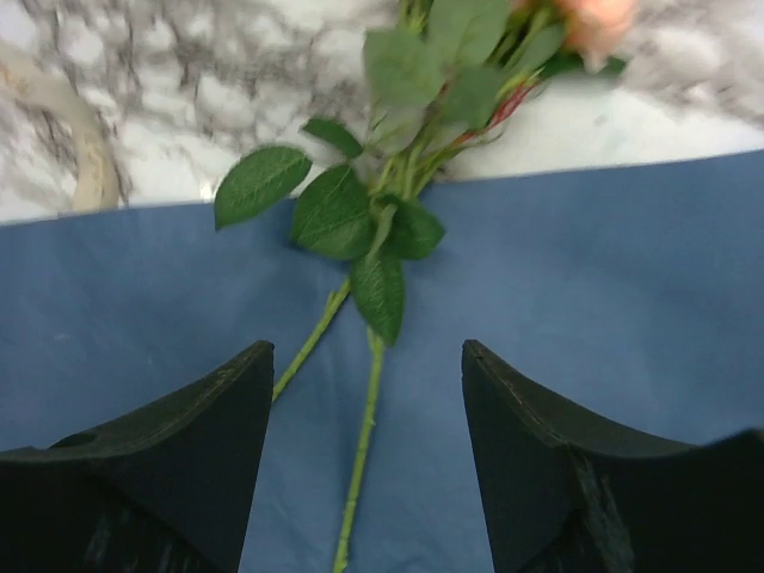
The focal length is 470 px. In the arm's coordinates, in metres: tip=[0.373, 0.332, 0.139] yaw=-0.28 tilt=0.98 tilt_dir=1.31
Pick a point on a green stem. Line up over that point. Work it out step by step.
Green stem: at (377, 346)
Where the gripper would land: (378, 347)
Offset right in the picture ≈ -0.001 m
Offset up in the picture ≈ 0.001 m
Picture right, in the arm's axes = (cos(yaw), sin(yaw)) = (cos(-0.28), sin(-0.28)) = (0.961, -0.276)
Picture up, in the arm's axes = (-sin(yaw), cos(yaw)) = (0.276, 0.961)
Move = offset right × picture right + offset up × picture up = -0.001 × (0.961, -0.276) + 0.001 × (0.276, 0.961) = (-0.001, 0.001) m
New position = tip + move = (0.373, 0.332) + (-0.001, 0.001) = (0.372, 0.333) m
Distance to move = √((-0.001)² + 0.001²) = 0.001 m
Already lined up (within 0.02 m)? 0.001 < 0.02, so yes
